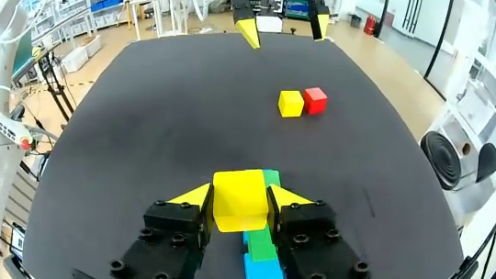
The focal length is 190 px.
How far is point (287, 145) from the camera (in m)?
0.261
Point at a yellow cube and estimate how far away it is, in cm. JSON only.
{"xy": [291, 102], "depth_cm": 28.7}
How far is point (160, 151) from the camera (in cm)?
24.0
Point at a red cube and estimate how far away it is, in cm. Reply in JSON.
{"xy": [316, 99], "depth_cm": 29.3}
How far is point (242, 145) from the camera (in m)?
0.257
